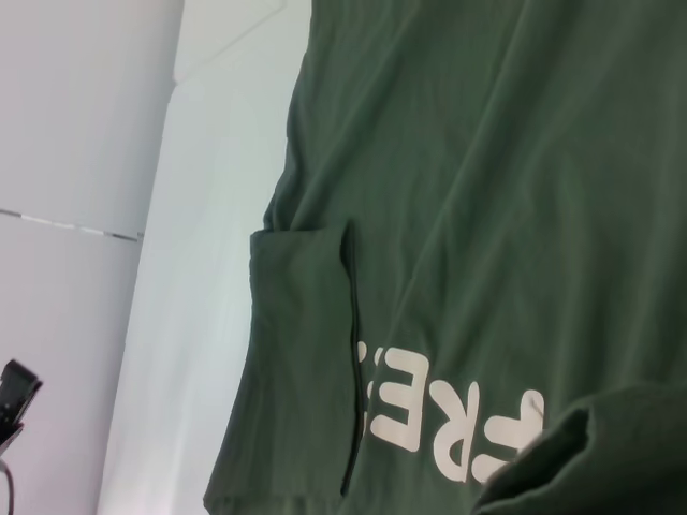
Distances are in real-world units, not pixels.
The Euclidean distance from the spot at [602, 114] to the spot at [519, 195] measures 5.3 cm.
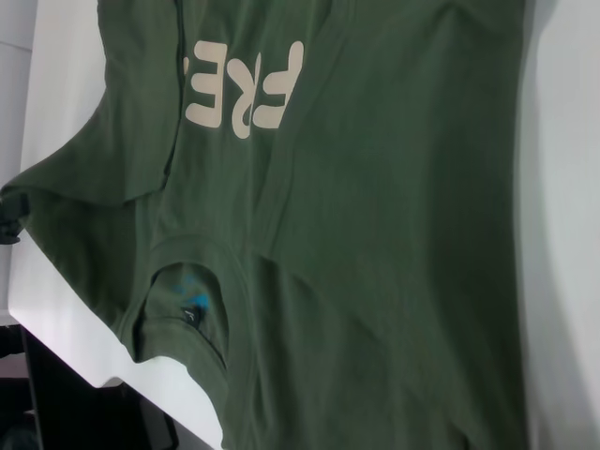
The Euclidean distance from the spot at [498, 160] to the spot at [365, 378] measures 11.1 cm.
